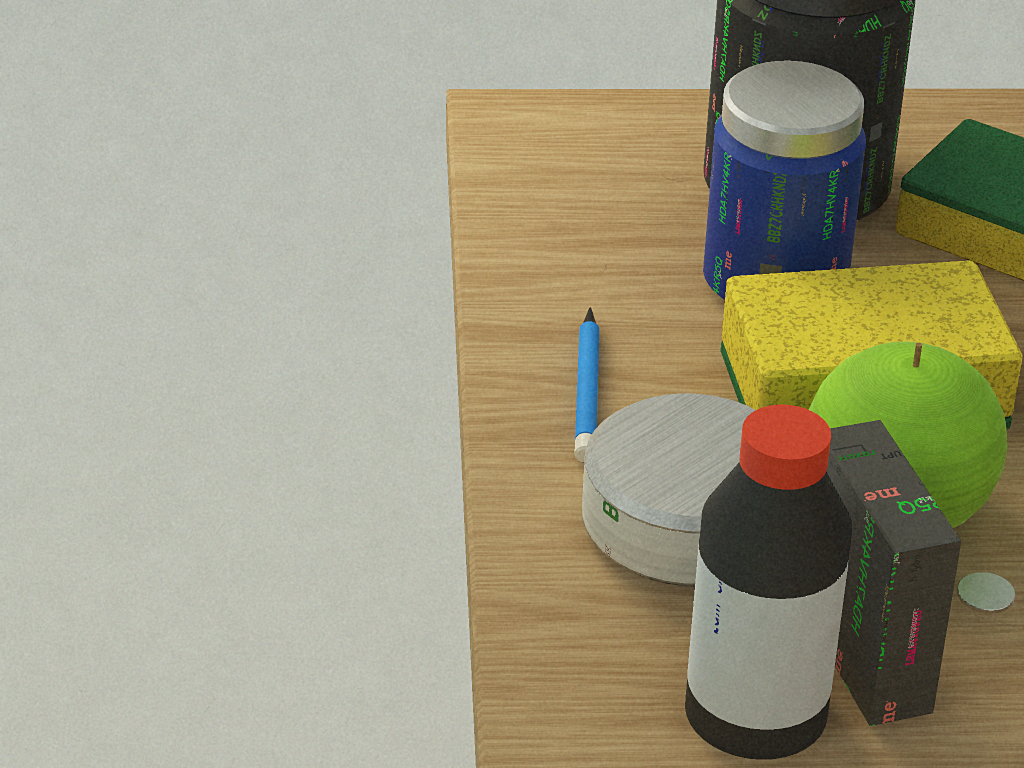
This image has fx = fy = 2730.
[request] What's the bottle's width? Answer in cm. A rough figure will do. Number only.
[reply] 5
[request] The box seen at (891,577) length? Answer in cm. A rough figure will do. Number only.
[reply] 10
